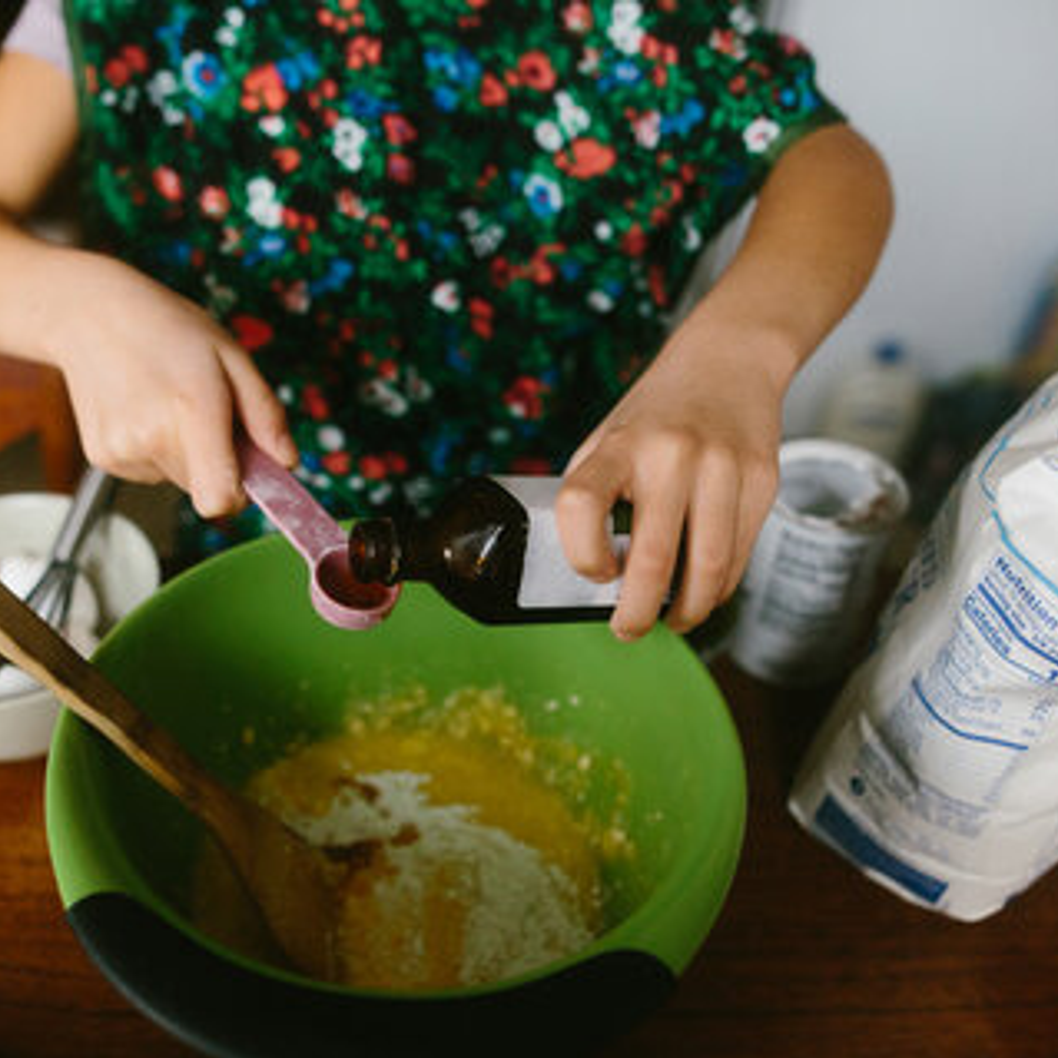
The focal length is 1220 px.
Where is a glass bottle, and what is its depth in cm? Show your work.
Position in the image: (489, 555)
Edge pixels: (353, 532), (618, 582)
Apparent size = sqrt((618 - 353)^2 + (582 - 532)^2) = 270 px
Real size ≈ 9.8 cm
Depth = focal length * real size / apparent size = 1220 * 9.8 / 270 = 44.3 cm
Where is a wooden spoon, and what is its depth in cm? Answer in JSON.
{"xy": [104, 708], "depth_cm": 41.8}
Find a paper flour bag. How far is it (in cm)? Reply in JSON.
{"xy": [1049, 625], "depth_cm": 39.1}
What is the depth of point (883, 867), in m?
0.476
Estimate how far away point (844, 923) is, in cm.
47.7
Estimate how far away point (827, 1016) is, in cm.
45.0
